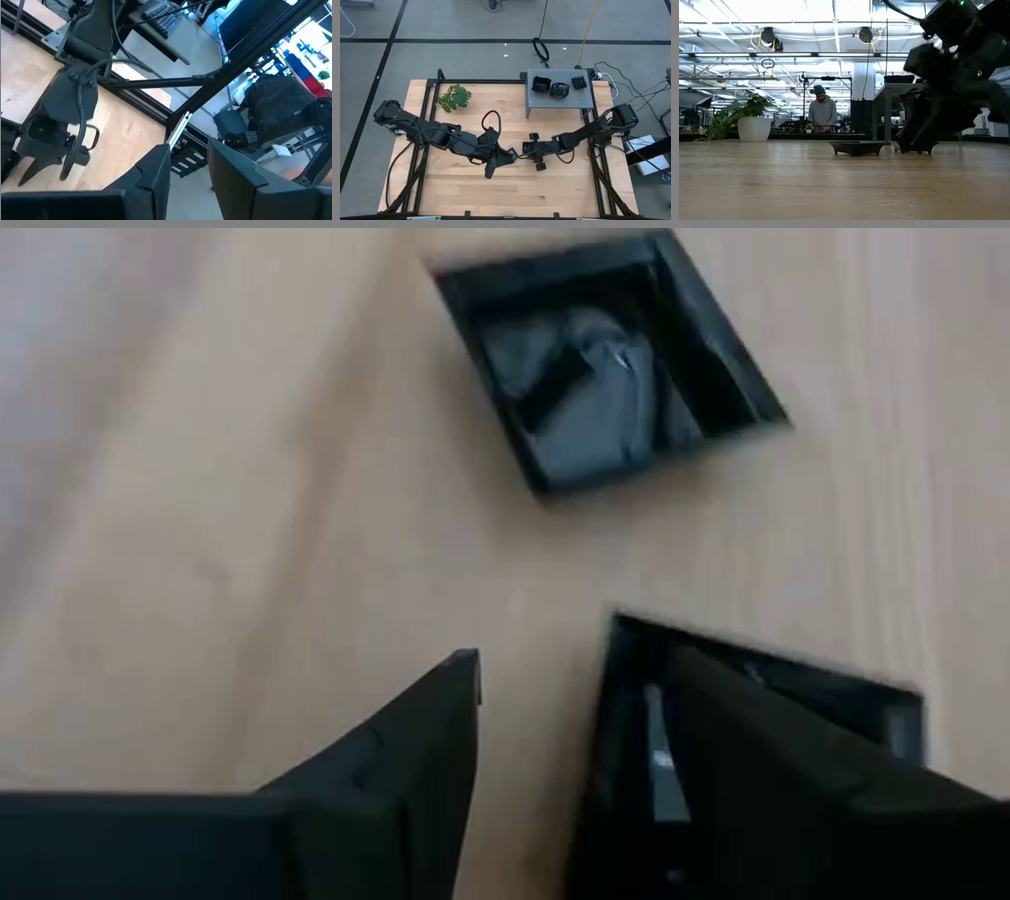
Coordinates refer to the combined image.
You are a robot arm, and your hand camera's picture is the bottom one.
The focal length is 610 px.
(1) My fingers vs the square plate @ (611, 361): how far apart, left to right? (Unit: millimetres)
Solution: 13 millimetres right
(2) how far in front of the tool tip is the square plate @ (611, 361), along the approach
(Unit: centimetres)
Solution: 5 centimetres
